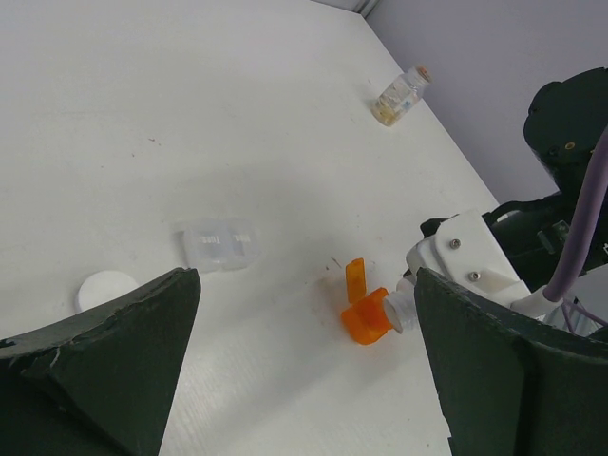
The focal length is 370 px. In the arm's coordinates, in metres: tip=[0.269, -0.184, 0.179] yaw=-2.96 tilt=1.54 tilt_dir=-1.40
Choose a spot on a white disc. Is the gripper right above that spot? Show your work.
White disc: at (106, 285)
Spot straight below the gripper: (181, 377)
Gap right in the picture ≈ -0.066 m
Gap up in the picture ≈ 0.051 m
Picture right, in the arm's axes = (cos(yaw), sin(yaw)) = (cos(-2.96), sin(-2.96)) = (-0.984, -0.181)
Picture up, in the arm's axes = (-sin(yaw), cos(yaw)) = (0.181, -0.984)
Move = gap right * picture right + gap up * picture up = -0.066 * (-0.984, -0.181) + 0.051 * (0.181, -0.984) = (0.074, -0.038) m
Goal = tip + move = (0.269, -0.184) + (0.074, -0.038) = (0.343, -0.222) m
Distance to move = sqrt(0.074^2 + (-0.038)^2) = 0.083 m
Lined up (within 0.02 m)? 0.083 >= 0.02, so no
